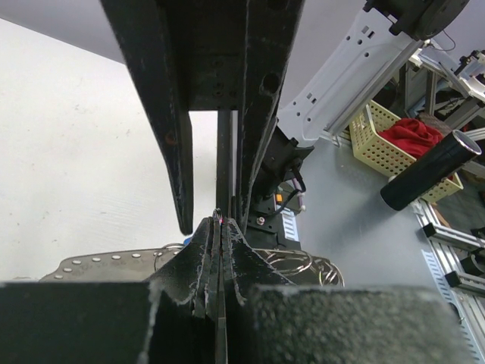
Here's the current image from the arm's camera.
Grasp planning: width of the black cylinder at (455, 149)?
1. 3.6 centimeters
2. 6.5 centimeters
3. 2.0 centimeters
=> 2
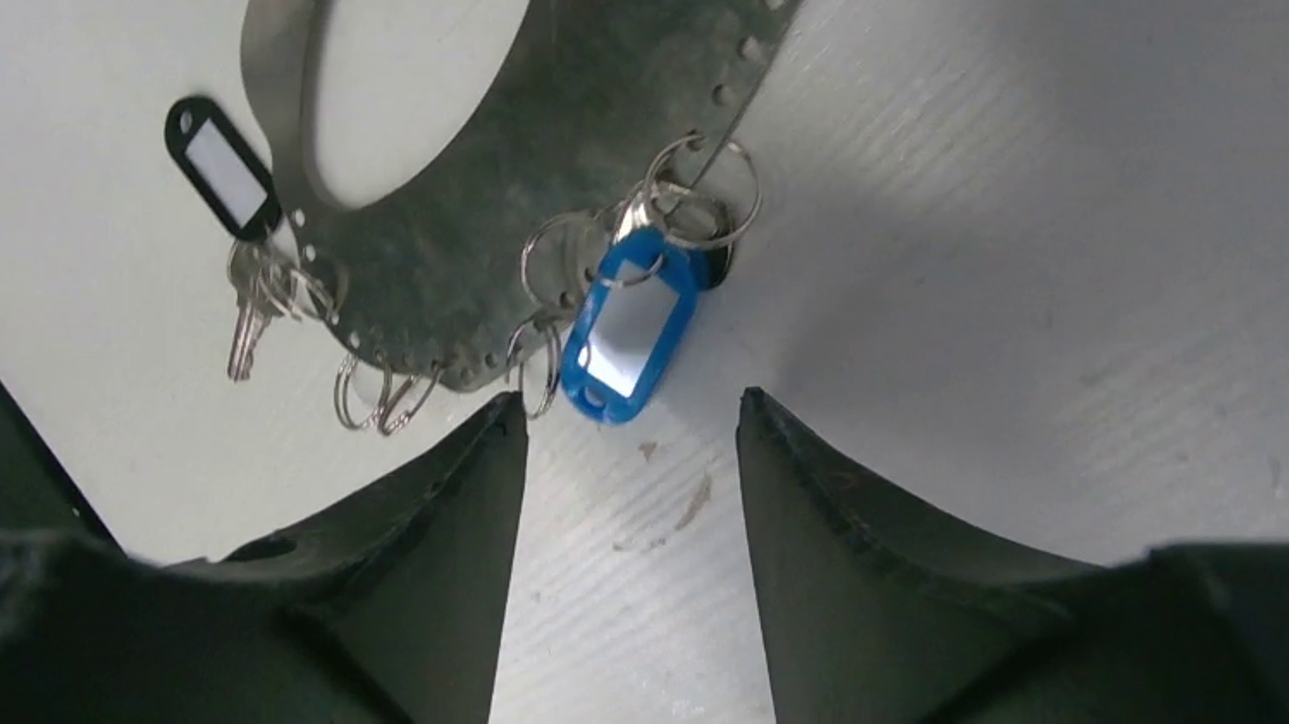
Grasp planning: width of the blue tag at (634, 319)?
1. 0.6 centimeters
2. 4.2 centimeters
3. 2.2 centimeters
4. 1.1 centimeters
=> 3
